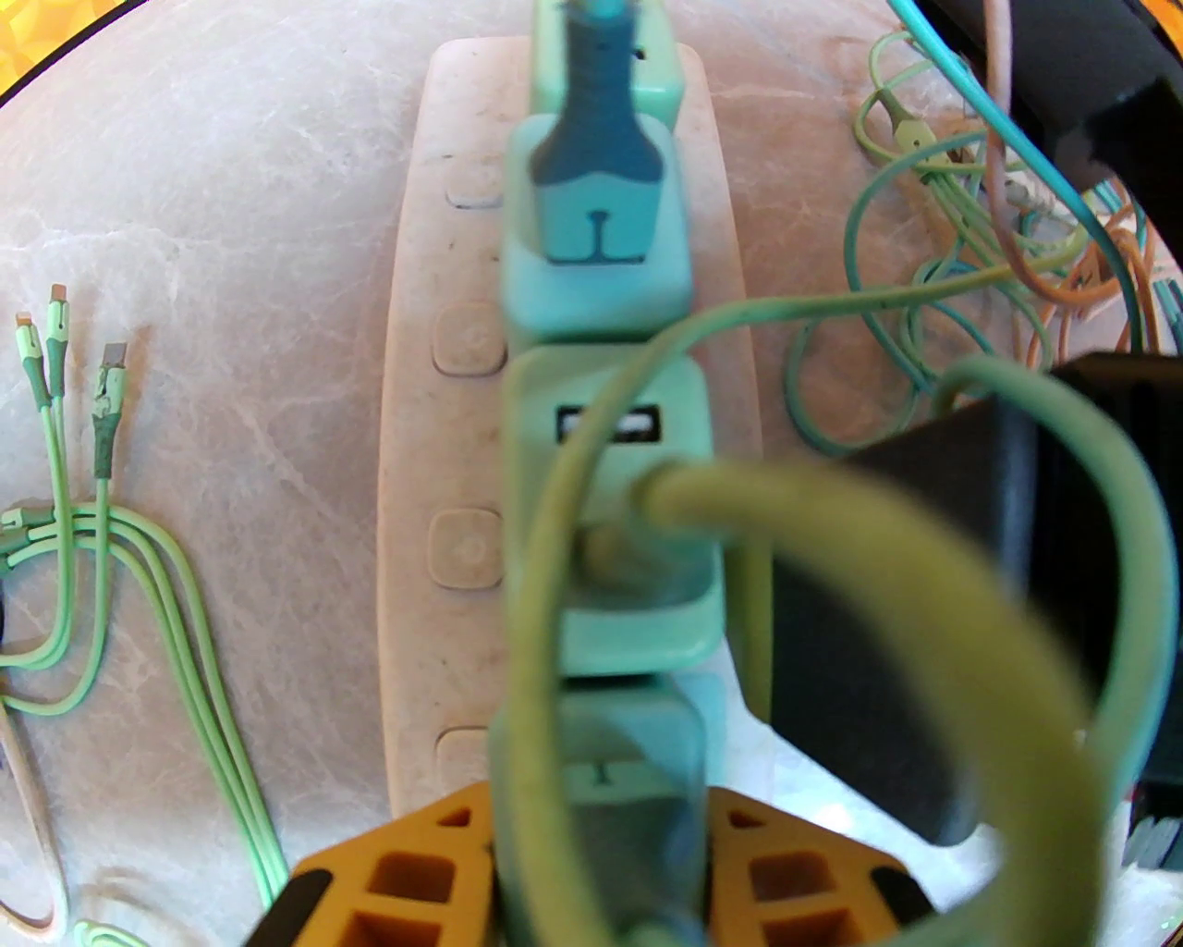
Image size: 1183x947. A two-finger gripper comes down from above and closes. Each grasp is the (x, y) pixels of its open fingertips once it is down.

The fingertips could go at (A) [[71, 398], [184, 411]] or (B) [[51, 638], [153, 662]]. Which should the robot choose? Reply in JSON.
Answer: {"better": "A", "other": "slips"}

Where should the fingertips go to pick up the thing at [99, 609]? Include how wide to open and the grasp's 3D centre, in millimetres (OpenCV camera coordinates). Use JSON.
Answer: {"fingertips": [[84, 458], [152, 446]], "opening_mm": 30, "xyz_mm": [-135, -12, 138]}

